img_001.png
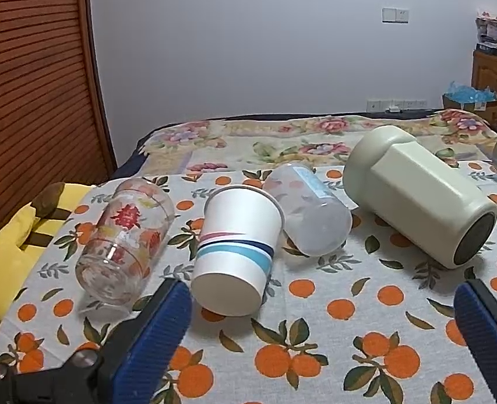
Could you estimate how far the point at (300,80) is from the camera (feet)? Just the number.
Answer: 7
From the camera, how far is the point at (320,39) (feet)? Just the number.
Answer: 6
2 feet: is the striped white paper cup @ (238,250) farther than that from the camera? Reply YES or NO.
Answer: NO
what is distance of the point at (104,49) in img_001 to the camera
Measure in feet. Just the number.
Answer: 7
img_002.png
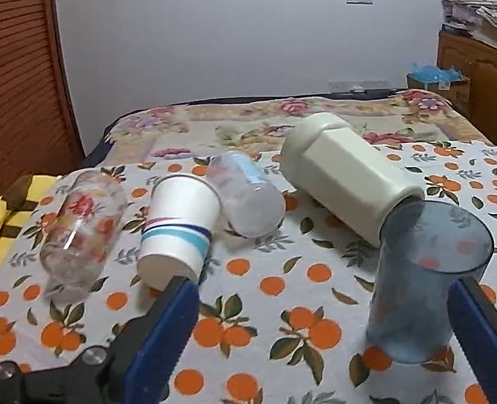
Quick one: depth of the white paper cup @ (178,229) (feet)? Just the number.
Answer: 1
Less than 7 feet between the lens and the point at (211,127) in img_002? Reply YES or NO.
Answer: YES
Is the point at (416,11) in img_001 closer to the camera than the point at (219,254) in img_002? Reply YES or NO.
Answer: NO
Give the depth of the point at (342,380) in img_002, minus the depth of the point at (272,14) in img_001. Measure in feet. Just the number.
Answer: -6
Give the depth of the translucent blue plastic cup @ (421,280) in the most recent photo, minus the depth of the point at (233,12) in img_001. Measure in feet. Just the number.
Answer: -6
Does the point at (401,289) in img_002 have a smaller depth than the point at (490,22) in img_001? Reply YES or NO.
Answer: YES
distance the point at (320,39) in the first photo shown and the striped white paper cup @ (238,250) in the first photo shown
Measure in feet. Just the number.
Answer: 7
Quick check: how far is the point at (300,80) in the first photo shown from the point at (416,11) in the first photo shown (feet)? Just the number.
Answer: 3
